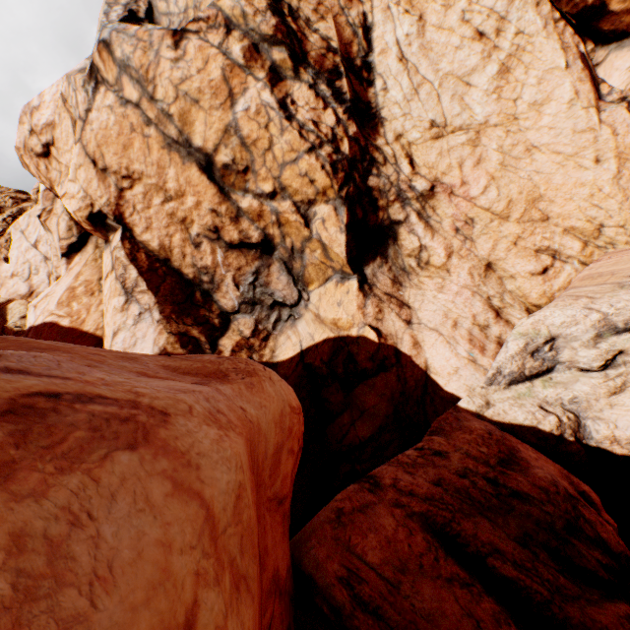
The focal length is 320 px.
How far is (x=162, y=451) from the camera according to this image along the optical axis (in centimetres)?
217

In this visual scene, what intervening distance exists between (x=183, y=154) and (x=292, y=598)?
16353 mm

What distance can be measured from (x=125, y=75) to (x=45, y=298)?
13.5 meters

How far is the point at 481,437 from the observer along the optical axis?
8078 millimetres

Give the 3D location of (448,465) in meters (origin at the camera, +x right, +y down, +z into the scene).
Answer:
(3.27, 3.67, 7.71)

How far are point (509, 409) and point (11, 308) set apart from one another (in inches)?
1622

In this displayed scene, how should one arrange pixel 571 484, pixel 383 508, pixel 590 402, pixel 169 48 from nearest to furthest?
pixel 383 508
pixel 571 484
pixel 590 402
pixel 169 48

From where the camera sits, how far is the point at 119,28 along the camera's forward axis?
1335cm

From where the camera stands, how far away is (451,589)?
539 cm

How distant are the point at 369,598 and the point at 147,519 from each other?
19.8 feet

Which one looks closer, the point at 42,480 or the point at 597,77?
the point at 42,480

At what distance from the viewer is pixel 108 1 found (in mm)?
14352

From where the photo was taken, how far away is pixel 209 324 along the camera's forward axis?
16281mm

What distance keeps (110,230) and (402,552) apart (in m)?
18.9

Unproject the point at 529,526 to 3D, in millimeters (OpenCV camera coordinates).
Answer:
(4320, 4260, 6355)

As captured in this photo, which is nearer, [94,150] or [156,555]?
[156,555]

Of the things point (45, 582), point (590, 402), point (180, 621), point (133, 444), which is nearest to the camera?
point (45, 582)

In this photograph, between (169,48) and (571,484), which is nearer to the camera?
(571,484)

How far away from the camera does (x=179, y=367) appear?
18.5 feet

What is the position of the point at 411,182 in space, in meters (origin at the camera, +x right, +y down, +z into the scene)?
(4.51, -6.16, 14.66)

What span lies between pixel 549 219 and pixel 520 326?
6.36 m

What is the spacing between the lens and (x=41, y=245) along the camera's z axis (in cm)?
3231

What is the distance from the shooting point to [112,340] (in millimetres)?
14828
